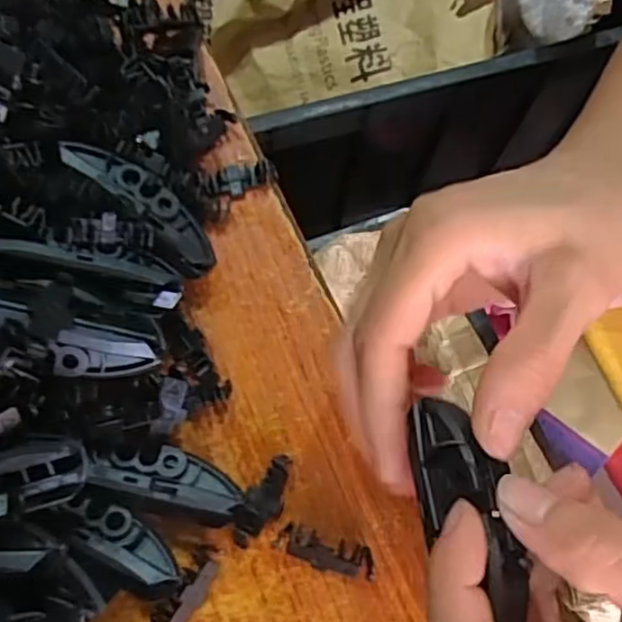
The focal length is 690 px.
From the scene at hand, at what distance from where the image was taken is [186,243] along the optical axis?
260 millimetres

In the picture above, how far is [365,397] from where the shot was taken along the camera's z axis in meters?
0.205

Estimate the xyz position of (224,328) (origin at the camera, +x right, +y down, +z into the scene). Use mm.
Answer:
(-35, 7, 271)

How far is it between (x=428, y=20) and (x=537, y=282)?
0.744 metres

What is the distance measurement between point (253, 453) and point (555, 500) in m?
0.113

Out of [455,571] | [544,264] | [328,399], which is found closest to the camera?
[455,571]

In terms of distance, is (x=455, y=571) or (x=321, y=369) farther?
(x=321, y=369)

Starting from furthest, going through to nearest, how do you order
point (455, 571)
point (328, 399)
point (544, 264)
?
point (328, 399) → point (544, 264) → point (455, 571)

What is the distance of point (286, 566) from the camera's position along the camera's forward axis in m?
0.245

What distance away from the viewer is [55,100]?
0.260 metres

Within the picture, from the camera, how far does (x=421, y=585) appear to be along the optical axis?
0.805 feet

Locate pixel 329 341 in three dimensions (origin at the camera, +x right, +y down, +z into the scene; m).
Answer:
(0.006, 0.012, 0.272)

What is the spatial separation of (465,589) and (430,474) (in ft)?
0.121

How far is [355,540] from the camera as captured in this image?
249 mm

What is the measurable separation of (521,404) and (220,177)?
6.17 inches

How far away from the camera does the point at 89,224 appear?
0.785 feet

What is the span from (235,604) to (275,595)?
0.014 meters

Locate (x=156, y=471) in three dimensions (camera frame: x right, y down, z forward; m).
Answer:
(-0.055, 0.056, 0.236)

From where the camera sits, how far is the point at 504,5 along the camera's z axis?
691mm

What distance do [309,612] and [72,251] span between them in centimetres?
15.2

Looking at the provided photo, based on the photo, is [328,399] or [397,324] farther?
[328,399]

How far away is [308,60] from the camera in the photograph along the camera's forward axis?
887 mm

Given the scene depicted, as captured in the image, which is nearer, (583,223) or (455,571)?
(455,571)
